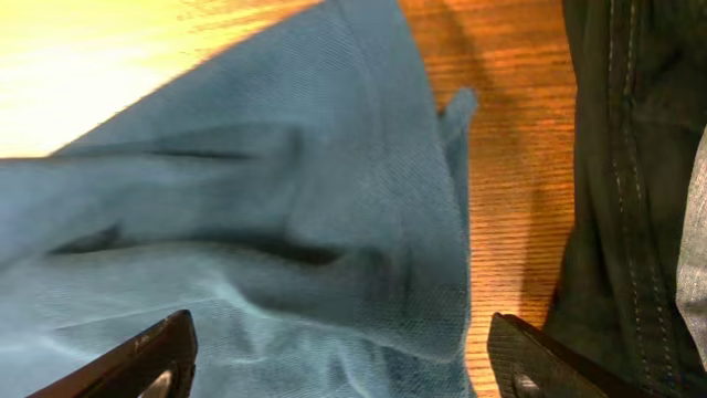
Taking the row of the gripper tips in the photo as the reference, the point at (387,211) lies above it.
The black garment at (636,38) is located 5 in from the end effector's fingertips.
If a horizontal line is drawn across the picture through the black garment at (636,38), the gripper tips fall below it.
